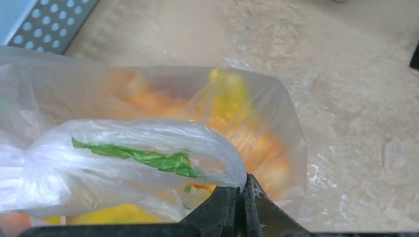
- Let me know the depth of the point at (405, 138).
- 319 millimetres.
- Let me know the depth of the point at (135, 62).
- 373 millimetres.
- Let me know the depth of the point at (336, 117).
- 333 millimetres.
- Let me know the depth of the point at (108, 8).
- 387 millimetres.
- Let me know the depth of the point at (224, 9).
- 369 millimetres.
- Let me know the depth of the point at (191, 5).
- 375 millimetres.
